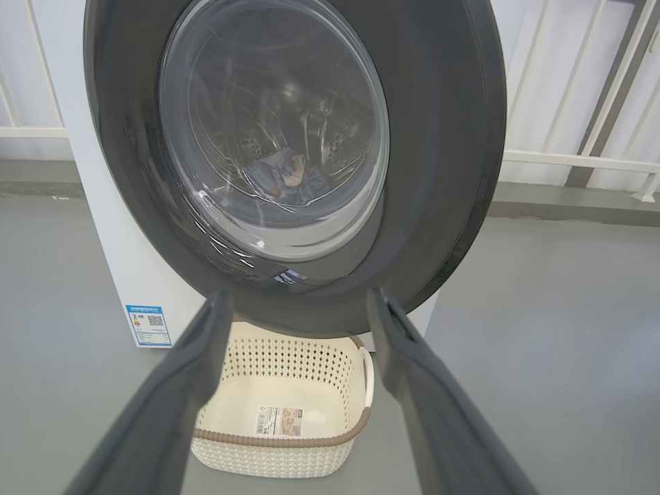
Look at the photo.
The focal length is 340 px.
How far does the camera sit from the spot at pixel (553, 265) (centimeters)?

approximately 104.1cm

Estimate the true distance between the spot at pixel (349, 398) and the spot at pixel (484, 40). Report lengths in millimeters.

approximately 502mm

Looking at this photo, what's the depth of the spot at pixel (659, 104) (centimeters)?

approximately 123.3cm

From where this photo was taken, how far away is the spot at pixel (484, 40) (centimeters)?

approximately 21.5cm

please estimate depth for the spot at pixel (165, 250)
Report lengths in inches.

approximately 18.0in

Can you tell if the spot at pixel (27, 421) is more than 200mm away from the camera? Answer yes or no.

yes

